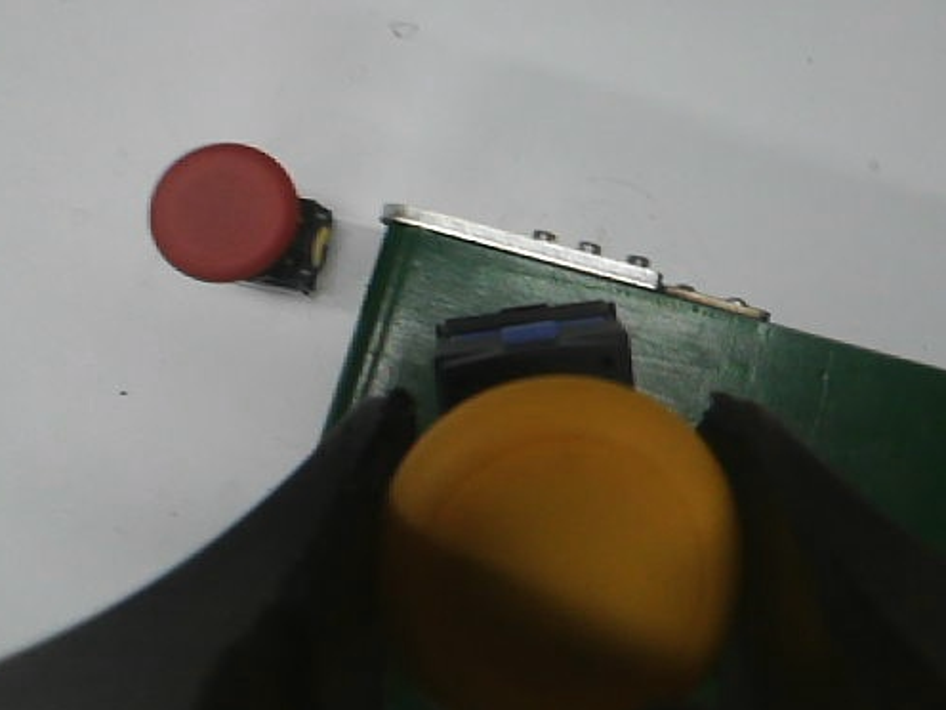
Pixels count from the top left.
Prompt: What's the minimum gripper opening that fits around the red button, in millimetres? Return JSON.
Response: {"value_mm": 37}

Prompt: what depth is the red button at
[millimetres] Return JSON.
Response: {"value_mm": 250}

